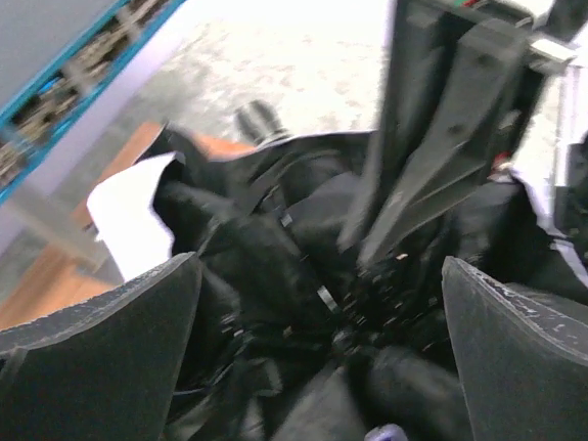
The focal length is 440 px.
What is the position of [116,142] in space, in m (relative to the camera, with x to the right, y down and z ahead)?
(-0.287, -0.127, 0.747)

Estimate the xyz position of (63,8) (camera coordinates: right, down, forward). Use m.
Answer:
(-0.184, -0.170, 0.369)

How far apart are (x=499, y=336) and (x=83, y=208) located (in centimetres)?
68.5

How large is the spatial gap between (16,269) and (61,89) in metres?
0.401

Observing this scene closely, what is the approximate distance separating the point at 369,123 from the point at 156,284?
62.9 centimetres

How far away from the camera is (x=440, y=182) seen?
0.206 meters

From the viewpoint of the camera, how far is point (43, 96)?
1.059 ft

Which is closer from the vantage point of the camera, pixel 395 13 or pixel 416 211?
pixel 395 13

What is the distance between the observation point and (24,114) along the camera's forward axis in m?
0.315

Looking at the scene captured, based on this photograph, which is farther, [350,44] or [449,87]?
[350,44]

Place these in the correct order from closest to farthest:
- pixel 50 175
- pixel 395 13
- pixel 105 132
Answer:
pixel 395 13
pixel 50 175
pixel 105 132

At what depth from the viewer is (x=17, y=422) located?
0.070 metres

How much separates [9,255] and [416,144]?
2.087 ft

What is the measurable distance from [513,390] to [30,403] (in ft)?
0.281

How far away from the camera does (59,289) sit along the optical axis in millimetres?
597

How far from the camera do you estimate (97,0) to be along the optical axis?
36.5 cm

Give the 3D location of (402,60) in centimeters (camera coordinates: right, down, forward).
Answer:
(4.8, -7.0, 18.8)

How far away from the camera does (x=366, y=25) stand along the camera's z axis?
2.628 feet

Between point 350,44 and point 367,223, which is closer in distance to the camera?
point 367,223

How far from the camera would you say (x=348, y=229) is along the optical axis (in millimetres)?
231

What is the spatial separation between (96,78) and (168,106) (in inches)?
17.14

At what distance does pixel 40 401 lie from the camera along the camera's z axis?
0.074 meters

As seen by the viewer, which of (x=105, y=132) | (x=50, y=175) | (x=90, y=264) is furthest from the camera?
(x=105, y=132)
